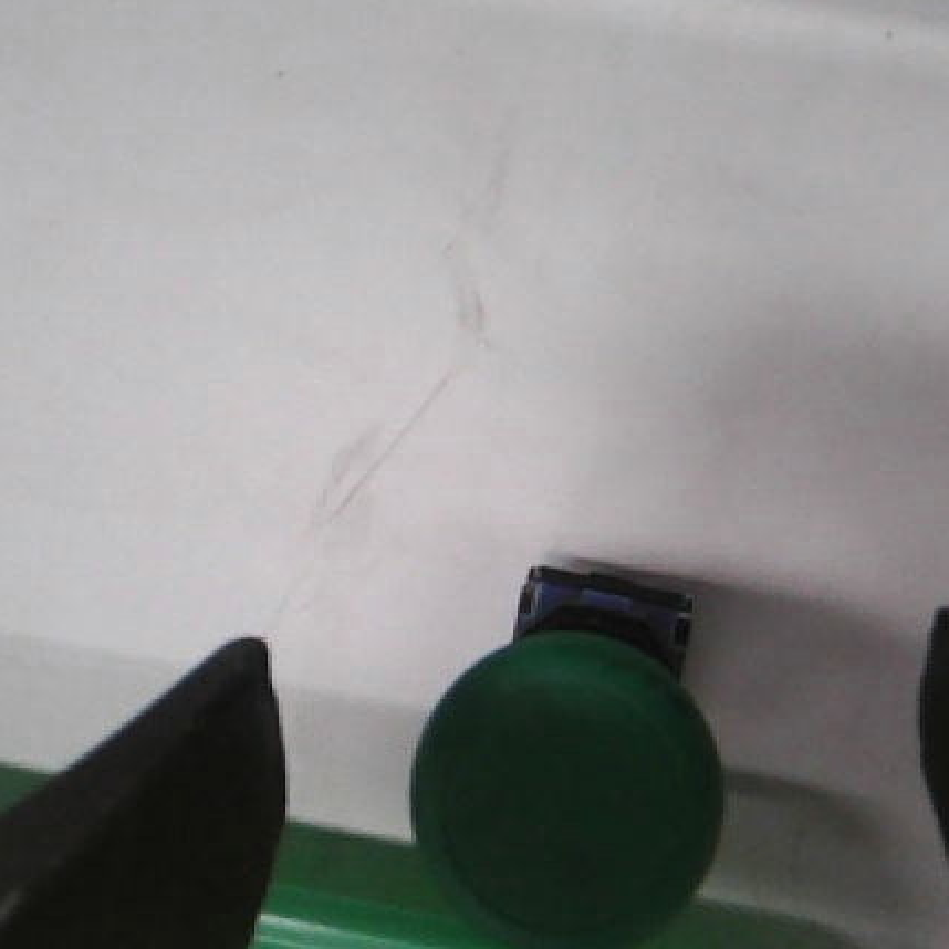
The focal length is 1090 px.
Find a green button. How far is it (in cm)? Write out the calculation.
Pixel: (565, 779)
Edge pixels: (433, 872), (702, 719)
Size in the image = √((702 - 433)² + (872 - 719)²) = 309 px
Real size ≈ 3.8 cm
Depth = focal length · real size / size in the image = 1090 · 3.8 / 309 = 13.4 cm
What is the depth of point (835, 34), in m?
0.214
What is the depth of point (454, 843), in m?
0.134
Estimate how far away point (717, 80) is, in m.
0.215
